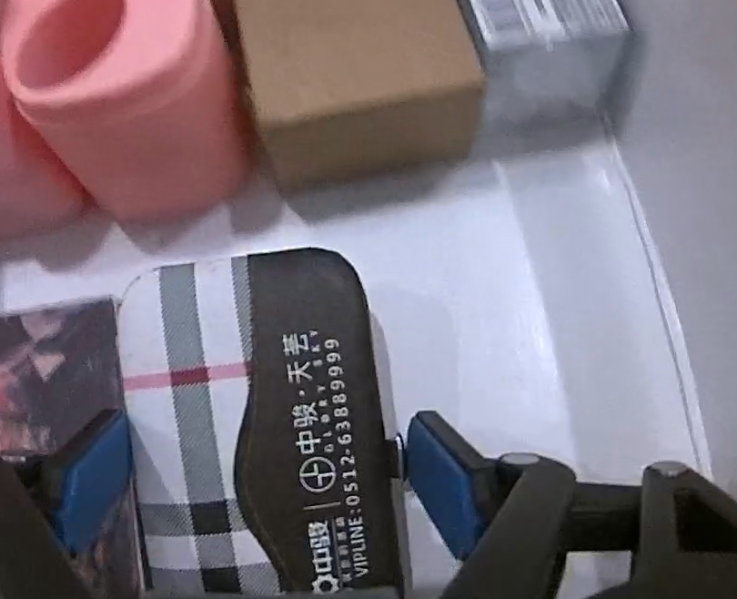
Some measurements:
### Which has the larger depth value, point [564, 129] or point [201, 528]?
Point [564, 129].

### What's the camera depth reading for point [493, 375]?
164 mm.

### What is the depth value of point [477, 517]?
97 mm.

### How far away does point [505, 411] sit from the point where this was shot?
162 mm.

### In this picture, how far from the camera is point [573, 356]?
165 mm.

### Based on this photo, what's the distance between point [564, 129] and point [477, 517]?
123 mm.

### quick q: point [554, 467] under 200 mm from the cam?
Yes.

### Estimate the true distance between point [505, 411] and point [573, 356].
22 mm.

